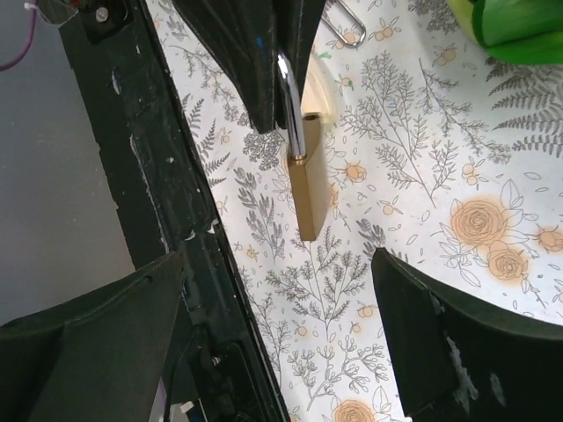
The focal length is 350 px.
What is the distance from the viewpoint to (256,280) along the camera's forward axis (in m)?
0.37

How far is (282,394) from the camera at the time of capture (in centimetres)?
35.6

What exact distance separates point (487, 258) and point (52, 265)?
520 mm

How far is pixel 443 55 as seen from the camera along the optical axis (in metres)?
0.31

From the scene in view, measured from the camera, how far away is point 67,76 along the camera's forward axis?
0.46m

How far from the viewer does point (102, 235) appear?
43.7 centimetres

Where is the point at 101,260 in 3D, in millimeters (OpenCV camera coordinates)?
(-229, 58, 437)

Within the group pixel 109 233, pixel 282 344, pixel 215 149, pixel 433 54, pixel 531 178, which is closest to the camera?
pixel 531 178

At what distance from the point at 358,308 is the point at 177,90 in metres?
0.31

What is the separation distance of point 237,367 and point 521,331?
0.35 m

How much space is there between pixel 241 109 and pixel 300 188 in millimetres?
230

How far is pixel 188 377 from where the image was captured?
1.279 ft

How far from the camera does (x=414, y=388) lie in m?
0.10

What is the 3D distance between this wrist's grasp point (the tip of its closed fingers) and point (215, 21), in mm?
109

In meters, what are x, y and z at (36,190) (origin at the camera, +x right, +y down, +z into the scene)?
(-0.342, -0.034, 0.476)

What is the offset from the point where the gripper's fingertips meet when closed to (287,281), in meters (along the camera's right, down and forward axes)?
(0.007, 0.050, 0.206)

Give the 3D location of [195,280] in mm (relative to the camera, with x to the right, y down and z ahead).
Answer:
(-98, 75, 392)

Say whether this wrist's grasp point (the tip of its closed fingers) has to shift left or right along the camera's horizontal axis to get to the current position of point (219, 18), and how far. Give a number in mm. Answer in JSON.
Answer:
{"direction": "left", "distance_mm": 25}

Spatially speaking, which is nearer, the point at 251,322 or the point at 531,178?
the point at 531,178

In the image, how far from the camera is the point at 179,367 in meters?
0.39

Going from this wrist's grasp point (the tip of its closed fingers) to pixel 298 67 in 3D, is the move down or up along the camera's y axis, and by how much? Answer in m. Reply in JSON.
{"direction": "up", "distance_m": 0.084}

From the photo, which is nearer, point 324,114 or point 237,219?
point 324,114

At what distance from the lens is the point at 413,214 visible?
317 millimetres

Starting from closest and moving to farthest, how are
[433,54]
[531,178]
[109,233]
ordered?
[531,178] < [433,54] < [109,233]

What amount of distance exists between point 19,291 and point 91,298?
0.51 m

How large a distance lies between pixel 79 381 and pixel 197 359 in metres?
0.34

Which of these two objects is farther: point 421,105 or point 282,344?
point 282,344
